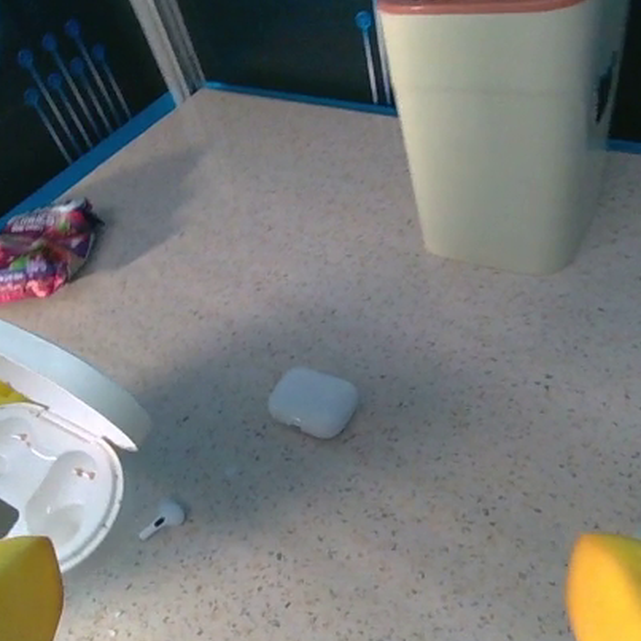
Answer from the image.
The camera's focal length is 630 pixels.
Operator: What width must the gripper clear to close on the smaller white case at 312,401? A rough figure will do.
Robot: 2 inches
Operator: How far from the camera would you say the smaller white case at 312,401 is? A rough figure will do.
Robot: 17 inches
